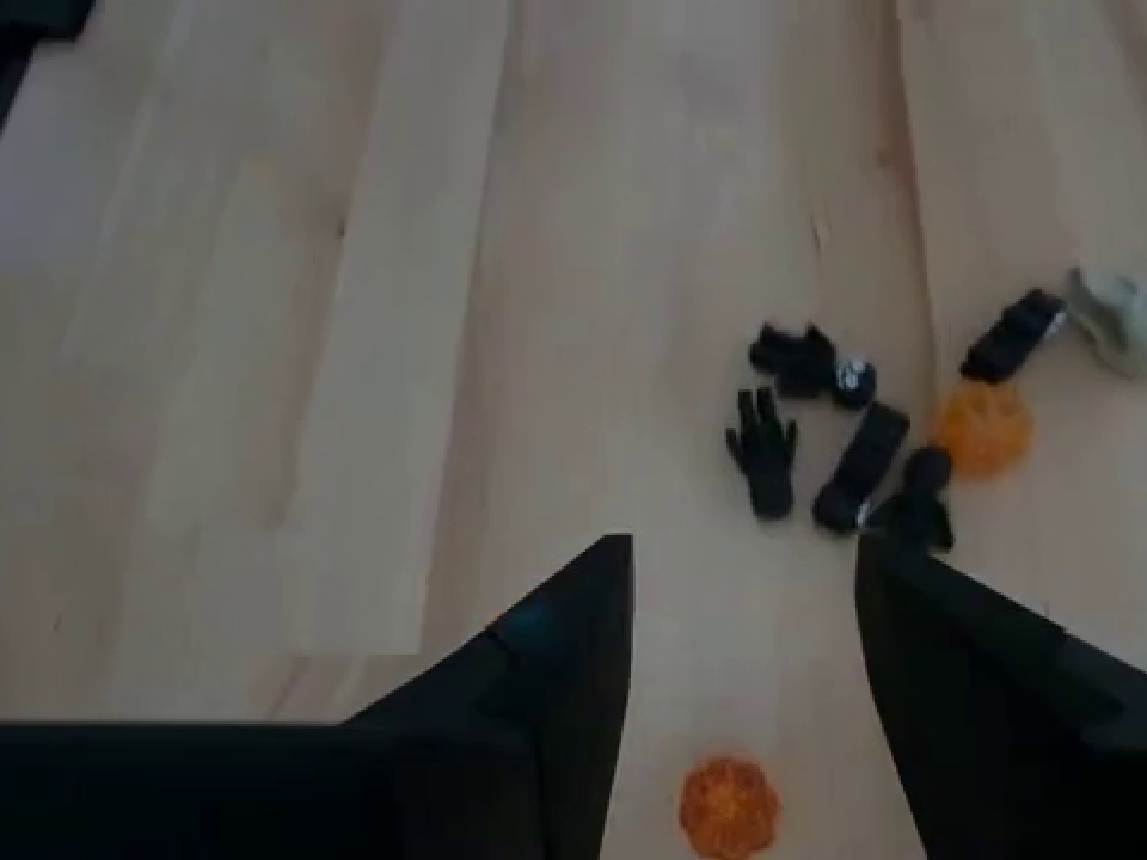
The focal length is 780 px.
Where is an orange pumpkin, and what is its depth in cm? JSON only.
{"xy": [985, 416], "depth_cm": 19.6}
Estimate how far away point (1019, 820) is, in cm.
6.5
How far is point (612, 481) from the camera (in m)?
0.216
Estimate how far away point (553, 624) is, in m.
0.077
